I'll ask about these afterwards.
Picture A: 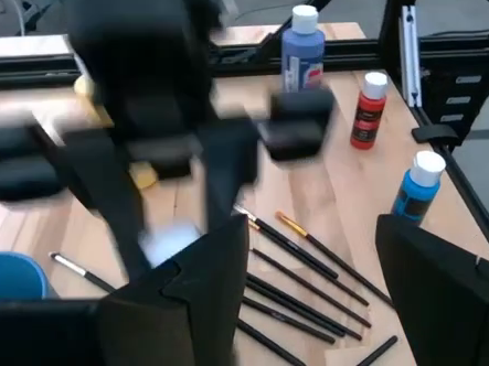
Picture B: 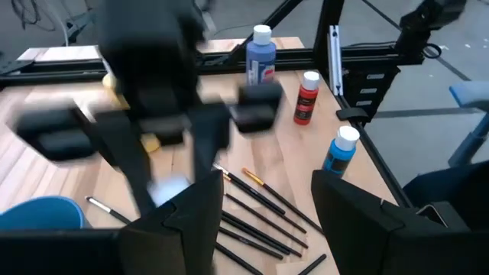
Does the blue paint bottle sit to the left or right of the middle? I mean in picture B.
right
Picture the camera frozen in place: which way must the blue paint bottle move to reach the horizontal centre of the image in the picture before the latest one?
left
